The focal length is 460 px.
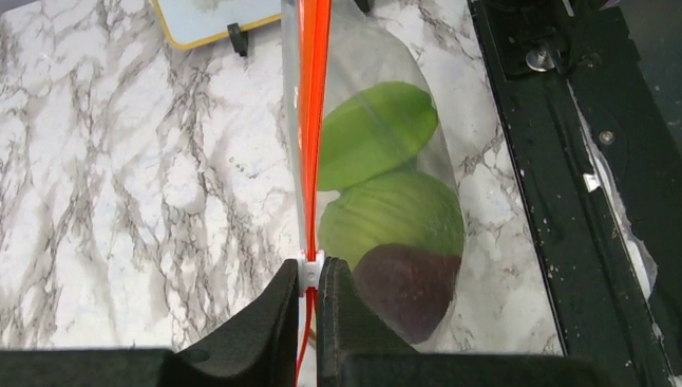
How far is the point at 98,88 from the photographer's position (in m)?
0.59

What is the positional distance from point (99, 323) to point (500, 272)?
0.39 meters

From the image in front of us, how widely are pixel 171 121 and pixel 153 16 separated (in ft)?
0.62

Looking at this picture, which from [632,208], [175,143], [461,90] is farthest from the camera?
[175,143]

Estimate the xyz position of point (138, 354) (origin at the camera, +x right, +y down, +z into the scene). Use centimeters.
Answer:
(-1.5, 1.2, 3.3)

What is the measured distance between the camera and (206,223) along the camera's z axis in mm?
465

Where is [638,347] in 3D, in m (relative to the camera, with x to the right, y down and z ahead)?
(0.213, 0.110, 0.323)

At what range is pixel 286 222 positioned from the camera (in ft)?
1.45

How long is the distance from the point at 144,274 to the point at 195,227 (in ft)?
0.23

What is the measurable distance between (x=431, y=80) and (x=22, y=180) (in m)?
0.51

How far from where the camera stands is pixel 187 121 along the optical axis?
530mm

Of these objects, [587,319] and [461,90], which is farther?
[461,90]

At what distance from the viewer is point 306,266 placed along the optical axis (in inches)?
5.33

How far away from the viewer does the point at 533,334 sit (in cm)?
34.5

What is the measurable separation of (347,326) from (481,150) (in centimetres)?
36.1

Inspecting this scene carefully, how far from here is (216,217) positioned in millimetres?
464

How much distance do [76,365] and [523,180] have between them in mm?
407

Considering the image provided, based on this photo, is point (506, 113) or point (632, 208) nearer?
point (632, 208)

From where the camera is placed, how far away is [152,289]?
0.45 meters

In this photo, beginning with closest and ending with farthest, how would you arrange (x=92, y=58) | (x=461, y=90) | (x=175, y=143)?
(x=461, y=90) < (x=175, y=143) < (x=92, y=58)

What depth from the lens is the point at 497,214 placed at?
0.39m

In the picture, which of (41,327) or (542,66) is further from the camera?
(41,327)

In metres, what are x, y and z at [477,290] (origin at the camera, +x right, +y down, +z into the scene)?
(0.111, 0.079, 0.370)
